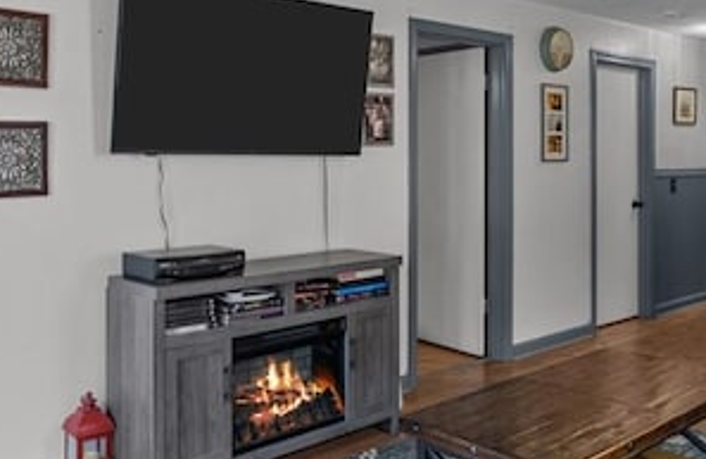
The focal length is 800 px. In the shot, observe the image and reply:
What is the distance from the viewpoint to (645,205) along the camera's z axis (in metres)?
6.03

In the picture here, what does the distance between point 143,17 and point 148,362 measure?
132cm

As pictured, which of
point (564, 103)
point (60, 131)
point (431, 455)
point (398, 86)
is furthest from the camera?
point (564, 103)

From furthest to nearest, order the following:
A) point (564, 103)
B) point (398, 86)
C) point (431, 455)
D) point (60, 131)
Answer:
1. point (564, 103)
2. point (398, 86)
3. point (60, 131)
4. point (431, 455)

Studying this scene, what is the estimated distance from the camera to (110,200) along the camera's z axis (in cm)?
339

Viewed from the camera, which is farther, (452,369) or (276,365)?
(452,369)

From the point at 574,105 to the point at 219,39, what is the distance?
9.42ft

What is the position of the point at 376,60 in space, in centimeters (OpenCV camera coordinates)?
(13, -90, 421)

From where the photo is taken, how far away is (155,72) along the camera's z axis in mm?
3285

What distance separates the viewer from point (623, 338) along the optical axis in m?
5.59

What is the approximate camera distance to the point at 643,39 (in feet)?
19.4

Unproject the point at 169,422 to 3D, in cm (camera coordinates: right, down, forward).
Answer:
(-66, 70, 307)

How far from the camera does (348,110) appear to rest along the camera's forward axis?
394 centimetres

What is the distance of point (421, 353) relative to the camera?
5461mm

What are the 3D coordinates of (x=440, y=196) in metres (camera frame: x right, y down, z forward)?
(0.62, -0.23, 5.48)

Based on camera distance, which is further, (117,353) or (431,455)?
(117,353)

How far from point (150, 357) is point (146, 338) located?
76 millimetres

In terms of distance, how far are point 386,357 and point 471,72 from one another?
222 centimetres

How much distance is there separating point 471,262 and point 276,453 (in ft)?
7.48

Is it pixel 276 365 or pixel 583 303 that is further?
pixel 583 303

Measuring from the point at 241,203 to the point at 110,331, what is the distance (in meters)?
0.81

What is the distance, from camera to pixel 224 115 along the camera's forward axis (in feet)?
11.5

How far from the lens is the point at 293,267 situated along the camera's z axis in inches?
137
